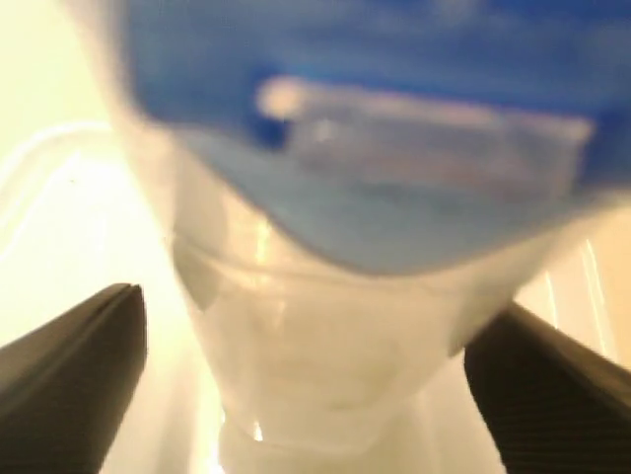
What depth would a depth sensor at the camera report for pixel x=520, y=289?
Roughly 20.5 centimetres

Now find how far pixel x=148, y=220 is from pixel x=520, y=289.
Roughly 16.3 centimetres

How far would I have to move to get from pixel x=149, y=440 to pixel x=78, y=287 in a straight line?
Roughly 6.6 centimetres

